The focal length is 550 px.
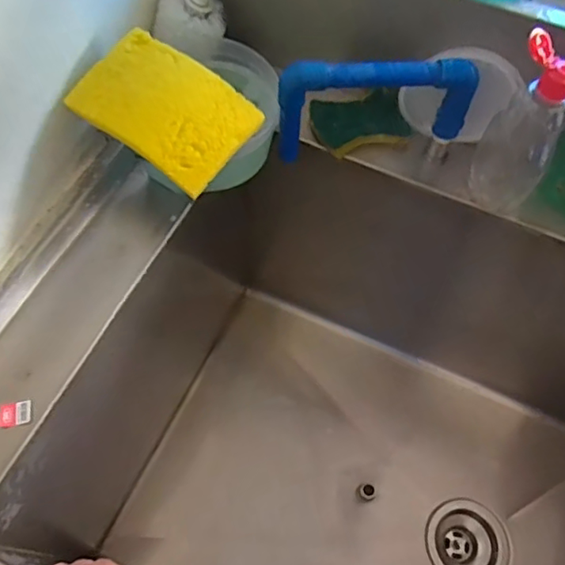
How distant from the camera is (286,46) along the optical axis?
1.976ft

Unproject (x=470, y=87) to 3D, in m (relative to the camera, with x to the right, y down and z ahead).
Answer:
(0.170, -0.176, 0.496)

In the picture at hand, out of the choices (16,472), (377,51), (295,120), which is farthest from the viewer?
(377,51)

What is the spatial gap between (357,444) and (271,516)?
164 mm

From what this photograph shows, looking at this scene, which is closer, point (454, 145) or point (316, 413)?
point (454, 145)

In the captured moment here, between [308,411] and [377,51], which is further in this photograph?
[308,411]

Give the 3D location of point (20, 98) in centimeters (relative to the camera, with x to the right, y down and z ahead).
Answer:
(-21.3, -15.0, 44.7)

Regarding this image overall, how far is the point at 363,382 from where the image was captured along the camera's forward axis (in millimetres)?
880

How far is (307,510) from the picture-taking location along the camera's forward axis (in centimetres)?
80.6

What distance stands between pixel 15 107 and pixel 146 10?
197mm

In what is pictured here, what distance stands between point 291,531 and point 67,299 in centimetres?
50.1

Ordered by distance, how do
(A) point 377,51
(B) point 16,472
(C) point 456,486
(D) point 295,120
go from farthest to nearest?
(C) point 456,486
(A) point 377,51
(D) point 295,120
(B) point 16,472

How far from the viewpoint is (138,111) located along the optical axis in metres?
0.458

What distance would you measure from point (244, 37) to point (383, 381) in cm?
55.1

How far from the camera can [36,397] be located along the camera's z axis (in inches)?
17.48

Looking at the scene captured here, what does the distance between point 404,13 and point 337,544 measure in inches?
27.24

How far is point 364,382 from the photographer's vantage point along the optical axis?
34.63 inches

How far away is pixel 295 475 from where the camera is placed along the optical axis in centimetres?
82.0

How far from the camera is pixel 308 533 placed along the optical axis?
79.5 cm

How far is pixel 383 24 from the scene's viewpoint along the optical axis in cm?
55.0

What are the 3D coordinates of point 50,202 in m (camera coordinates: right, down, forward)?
(-0.215, -0.074, 0.509)

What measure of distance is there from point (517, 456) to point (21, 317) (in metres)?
0.734

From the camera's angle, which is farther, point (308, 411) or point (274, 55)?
point (308, 411)
